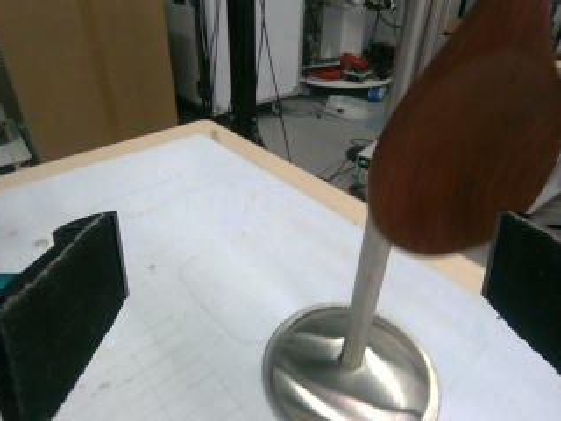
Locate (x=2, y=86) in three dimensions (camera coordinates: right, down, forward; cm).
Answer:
(-165.3, -73.5, 217.0)

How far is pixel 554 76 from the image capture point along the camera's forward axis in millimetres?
134

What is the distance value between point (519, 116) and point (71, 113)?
205.1 centimetres

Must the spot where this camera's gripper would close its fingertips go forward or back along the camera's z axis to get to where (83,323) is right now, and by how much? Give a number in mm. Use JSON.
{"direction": "back", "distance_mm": 41}

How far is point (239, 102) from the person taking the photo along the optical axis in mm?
1545

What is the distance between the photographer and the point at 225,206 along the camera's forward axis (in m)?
0.54

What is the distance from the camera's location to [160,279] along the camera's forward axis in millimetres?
416

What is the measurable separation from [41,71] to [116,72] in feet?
1.08

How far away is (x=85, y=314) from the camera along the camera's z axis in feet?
0.24

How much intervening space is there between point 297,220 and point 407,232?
350 mm

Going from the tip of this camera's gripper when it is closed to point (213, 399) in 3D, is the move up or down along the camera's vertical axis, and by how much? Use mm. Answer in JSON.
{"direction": "down", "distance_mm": 147}

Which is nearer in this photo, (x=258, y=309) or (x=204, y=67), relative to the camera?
(x=258, y=309)

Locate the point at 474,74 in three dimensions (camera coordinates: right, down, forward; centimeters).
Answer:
(6.7, -4.7, 13.5)

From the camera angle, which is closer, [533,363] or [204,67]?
[533,363]

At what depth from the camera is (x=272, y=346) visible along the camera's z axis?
1.139 feet

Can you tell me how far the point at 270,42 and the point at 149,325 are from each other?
238.1cm

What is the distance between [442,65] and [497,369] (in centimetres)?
30.8

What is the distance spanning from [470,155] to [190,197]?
456 millimetres

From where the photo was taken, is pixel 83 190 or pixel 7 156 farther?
pixel 7 156

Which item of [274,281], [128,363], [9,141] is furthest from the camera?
[9,141]

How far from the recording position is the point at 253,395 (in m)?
0.31

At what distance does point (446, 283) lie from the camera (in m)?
0.42

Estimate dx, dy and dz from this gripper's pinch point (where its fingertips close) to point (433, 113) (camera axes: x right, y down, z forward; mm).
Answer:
(53, -42, 30)

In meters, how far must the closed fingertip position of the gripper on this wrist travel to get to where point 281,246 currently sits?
0.36

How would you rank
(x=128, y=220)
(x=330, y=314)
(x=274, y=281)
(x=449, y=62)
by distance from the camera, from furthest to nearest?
(x=128, y=220) > (x=274, y=281) > (x=330, y=314) > (x=449, y=62)

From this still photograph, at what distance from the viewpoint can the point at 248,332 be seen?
362mm

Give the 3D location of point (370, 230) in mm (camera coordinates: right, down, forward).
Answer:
(56, 13, 241)
